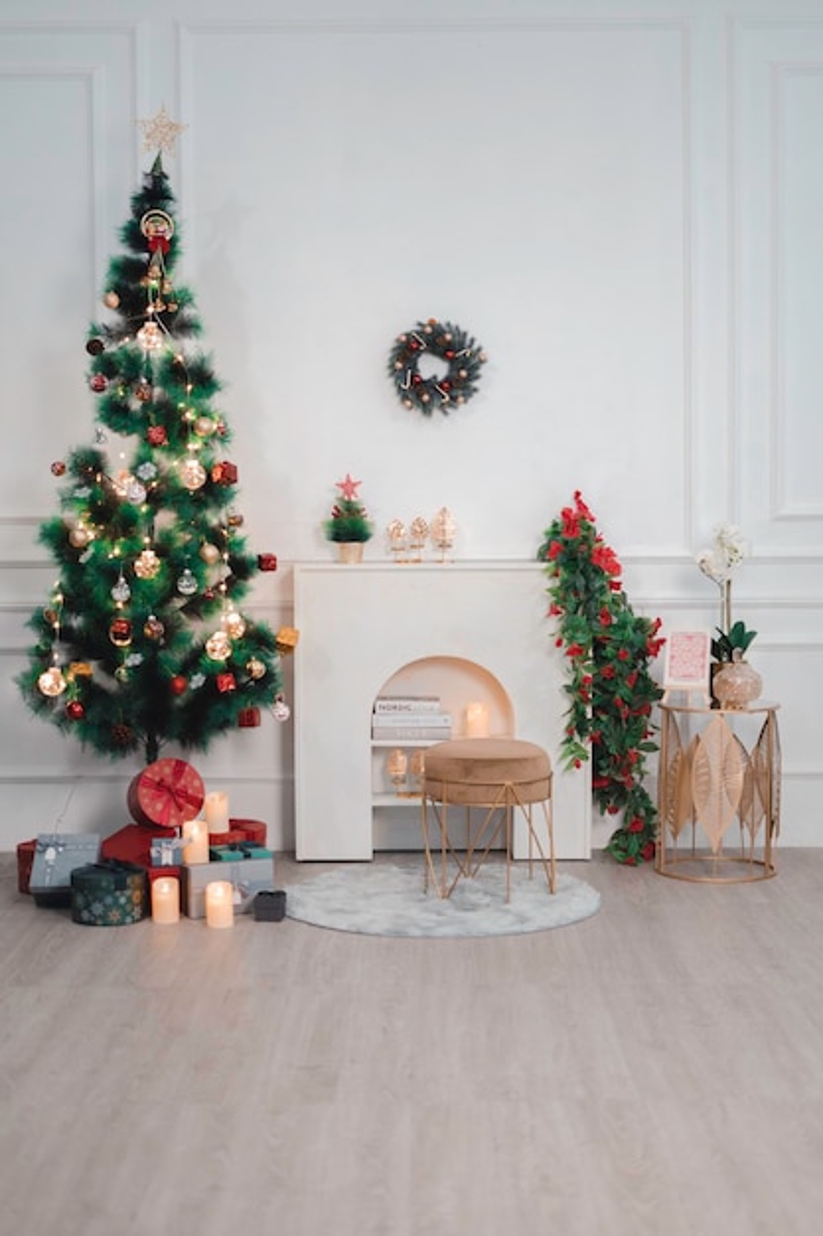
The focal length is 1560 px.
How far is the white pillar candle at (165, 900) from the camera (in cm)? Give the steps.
Opposite edges: (164, 875), (166, 925)
True span: about 15.5 cm
Span in pixels = sqrt((166 - 164)^2 + (925 - 875)^2) = 50 px
Depth = focal length * true span / span in pixels = 1560 * 15.5 / 50 = 483.6 cm
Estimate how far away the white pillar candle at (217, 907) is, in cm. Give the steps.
Opposite edges: (219, 880), (219, 929)
True span: about 14.9 cm
Span in pixels = 929 - 880 = 49 px
Depth = focal length * true span / span in pixels = 1560 * 14.9 / 49 = 474.4 cm
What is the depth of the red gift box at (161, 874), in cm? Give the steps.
Opposite edges: (147, 878), (182, 872)
True span: about 11.0 cm
Span in pixels = sqrt((182 - 147)^2 + (878 - 872)^2) = 36 px
Depth = focal length * true span / span in pixels = 1560 * 11.0 / 36 = 476.7 cm
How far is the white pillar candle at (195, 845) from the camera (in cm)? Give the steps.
Opposite edges: (194, 819), (196, 865)
True span: about 14.6 cm
Span in pixels = sqrt((196 - 194)^2 + (865 - 819)^2) = 46 px
Depth = focal length * true span / span in pixels = 1560 * 14.6 / 46 = 495.1 cm
